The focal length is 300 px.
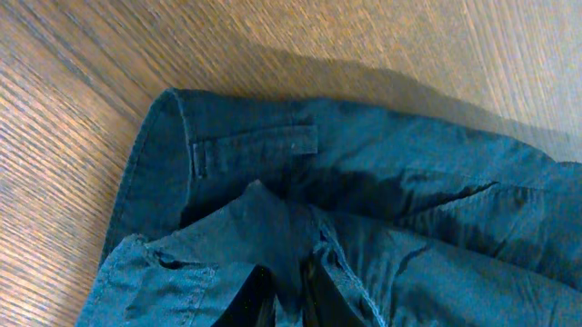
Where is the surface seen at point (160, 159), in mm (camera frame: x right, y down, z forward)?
(-53, -2, 118)

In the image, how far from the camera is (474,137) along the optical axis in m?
0.194

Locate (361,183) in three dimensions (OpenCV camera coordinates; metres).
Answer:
(0.040, 0.011, 0.168)

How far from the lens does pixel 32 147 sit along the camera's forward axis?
0.326 feet

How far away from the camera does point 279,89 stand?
13.2 cm

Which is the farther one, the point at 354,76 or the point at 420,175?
the point at 420,175

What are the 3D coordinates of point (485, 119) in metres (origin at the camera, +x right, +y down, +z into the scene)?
(0.128, -0.030, 0.194)

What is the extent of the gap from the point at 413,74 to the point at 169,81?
125 millimetres

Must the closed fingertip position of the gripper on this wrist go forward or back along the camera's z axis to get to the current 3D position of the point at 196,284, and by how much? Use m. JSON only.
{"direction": "forward", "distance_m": 0.033}

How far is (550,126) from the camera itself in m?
0.229

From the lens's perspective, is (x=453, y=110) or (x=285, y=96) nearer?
(x=285, y=96)

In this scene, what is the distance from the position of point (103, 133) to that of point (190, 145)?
0.101 feet

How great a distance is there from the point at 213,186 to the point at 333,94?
0.071m

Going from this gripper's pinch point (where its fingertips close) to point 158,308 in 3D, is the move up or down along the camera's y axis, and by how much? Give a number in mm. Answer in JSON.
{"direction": "down", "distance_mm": 29}

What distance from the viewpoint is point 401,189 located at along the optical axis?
181mm

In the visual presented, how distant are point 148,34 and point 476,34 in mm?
179

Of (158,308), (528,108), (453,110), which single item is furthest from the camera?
(528,108)

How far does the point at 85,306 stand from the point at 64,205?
0.137 ft

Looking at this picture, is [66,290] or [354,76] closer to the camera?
[66,290]

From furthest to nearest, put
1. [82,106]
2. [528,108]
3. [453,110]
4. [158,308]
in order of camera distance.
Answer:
[528,108] → [453,110] → [158,308] → [82,106]

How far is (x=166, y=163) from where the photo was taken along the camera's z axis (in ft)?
0.389

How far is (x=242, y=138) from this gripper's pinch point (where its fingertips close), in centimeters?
5.9

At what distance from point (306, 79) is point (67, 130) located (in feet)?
0.315

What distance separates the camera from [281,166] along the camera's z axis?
0.141 metres

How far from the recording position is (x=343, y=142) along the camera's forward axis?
0.153 m

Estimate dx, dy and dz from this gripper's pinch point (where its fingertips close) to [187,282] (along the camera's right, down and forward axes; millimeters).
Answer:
(-44, 18, 32)

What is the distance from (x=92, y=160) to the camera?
0.353ft
